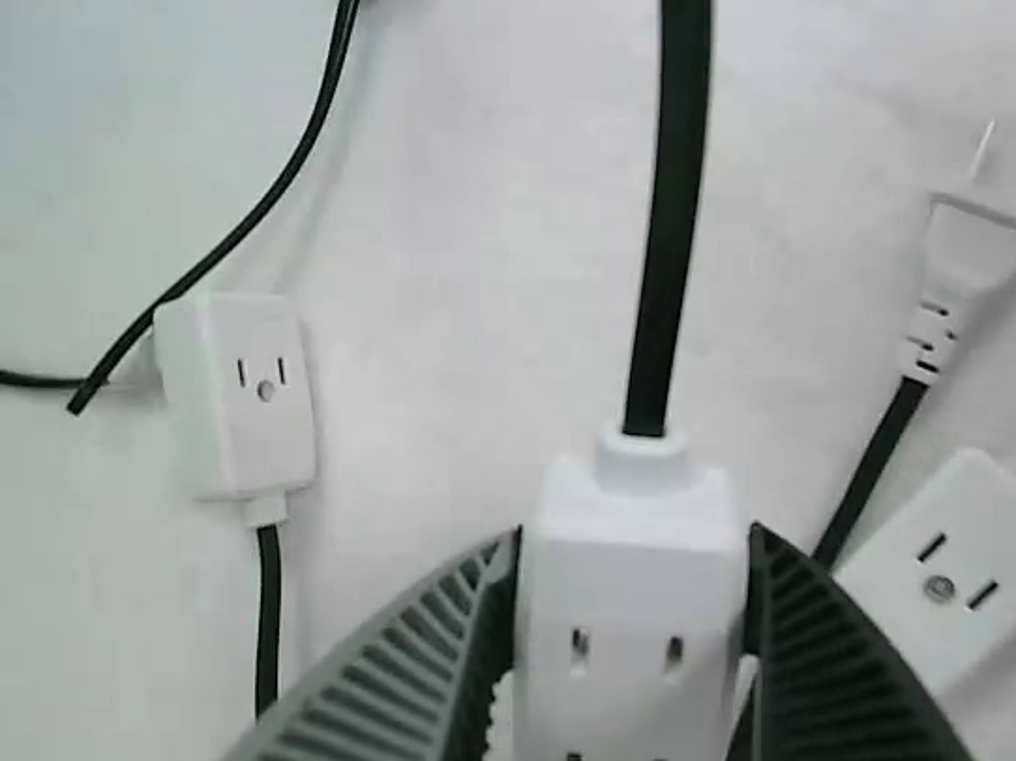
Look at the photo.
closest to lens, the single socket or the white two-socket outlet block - the white two-socket outlet block
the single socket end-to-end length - 1.8 in
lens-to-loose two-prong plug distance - 6.2 in
